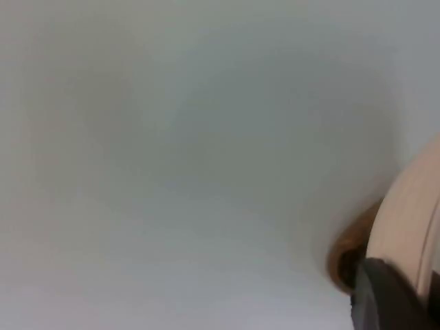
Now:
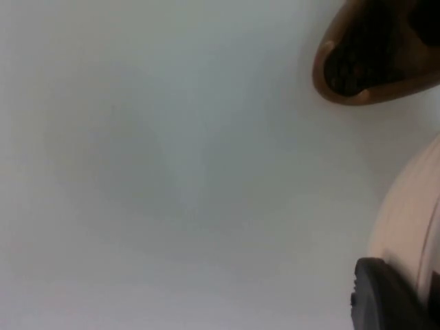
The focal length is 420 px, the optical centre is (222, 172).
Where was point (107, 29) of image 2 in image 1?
[150, 164]
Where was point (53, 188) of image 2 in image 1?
[55, 298]
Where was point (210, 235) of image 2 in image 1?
out of view
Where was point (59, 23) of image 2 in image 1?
[108, 146]
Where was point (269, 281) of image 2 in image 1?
out of view
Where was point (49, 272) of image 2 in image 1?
out of view
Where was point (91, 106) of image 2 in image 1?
[113, 230]
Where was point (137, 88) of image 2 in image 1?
[161, 224]
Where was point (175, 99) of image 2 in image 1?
[192, 243]
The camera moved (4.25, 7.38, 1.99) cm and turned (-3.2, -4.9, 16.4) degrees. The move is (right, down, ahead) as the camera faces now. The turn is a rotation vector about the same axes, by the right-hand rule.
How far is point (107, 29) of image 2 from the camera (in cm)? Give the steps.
In image 1: (150, 164)
Lens distortion: small
Corrected for the turn = (150, 164) rotated by (3.2, 4.9, -16.4) degrees = (183, 156)
Parallax in y = 156 - 29 = 127 px
Pixels from centre = 156 - 172 = -16 px
Depth = (focal length * move down - pixels from centre * move ahead) / parallax = (420 * 7.38 - (-16) * 1.99) / 127 = (3099.6 - (-31.84)) / 127 = 3131.44 / 127 = 24.7 cm
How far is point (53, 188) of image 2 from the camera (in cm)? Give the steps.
In image 1: (55, 298)
Lens distortion: small
Corrected for the turn = (55, 298) rotated by (3.2, 4.9, -16.4) degrees = (134, 305)
Parallax in y = 305 - 188 = 117 px
Pixels from centre = 305 - 172 = 133 px
Depth = (focal length * move down - pixels from centre * move ahead) / parallax = (420 * 7.38 - 133 * 1.99) / 117 = (3099.6 - 264.67) / 117 = 2834.93 / 117 = 24.2 cm
